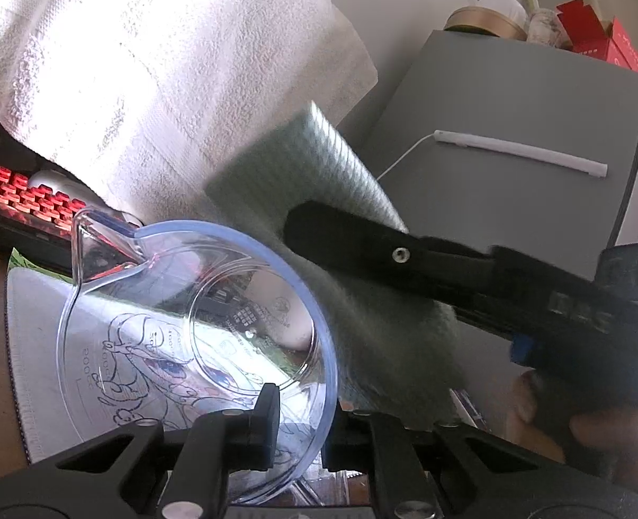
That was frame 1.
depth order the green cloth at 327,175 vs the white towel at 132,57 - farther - The white towel.
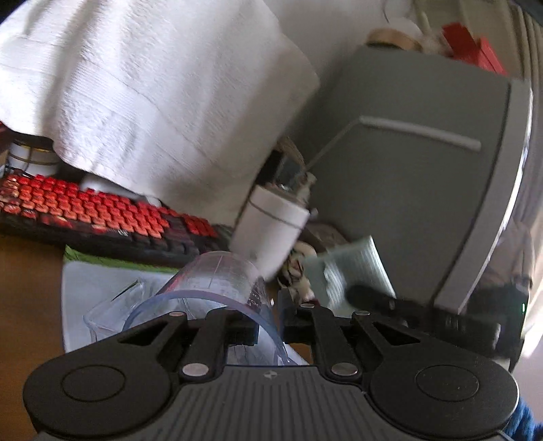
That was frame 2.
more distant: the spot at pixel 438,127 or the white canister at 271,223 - The spot at pixel 438,127.
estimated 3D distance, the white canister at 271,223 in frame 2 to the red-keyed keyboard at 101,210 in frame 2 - 23.3 cm.
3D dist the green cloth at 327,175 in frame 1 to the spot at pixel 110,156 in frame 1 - 30.8 cm.
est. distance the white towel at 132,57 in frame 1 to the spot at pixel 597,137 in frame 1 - 62.2 cm.
